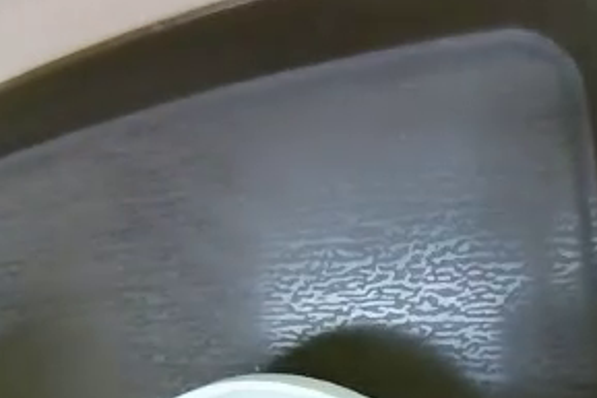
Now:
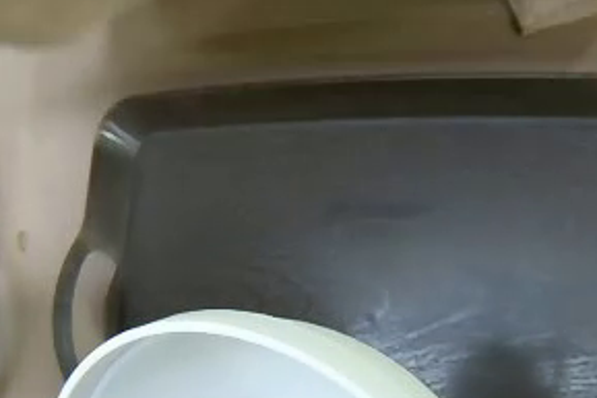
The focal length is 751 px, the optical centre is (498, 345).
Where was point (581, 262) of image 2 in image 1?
[438, 339]
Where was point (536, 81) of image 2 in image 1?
[275, 3]
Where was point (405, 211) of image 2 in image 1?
[125, 293]
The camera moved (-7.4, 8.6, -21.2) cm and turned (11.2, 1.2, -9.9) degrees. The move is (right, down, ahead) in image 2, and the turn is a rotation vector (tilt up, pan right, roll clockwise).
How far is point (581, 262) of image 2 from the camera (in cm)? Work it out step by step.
Match in image 1: (438, 339)
Lens distortion: small
Without the rotation = (438, 339) rotated by (-11.2, -1.2, 9.9) degrees = (410, 475)
Disparity in y = 475 − 262 = 213 px
Pixels from centre = 475 − 345 = 130 px
Depth = (focal length × move down − pixels from centre × move ahead) / disparity = (751 × 8.6 − 130 × (-21.2)) / 213 = (6458.6 − (-2756)) / 213 = 9214.6 / 213 = 43.3 cm
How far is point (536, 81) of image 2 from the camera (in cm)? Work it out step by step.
Match in image 1: (275, 3)
Lens distortion: too large to triangulate
Depth by eye ≈ 41.5 cm
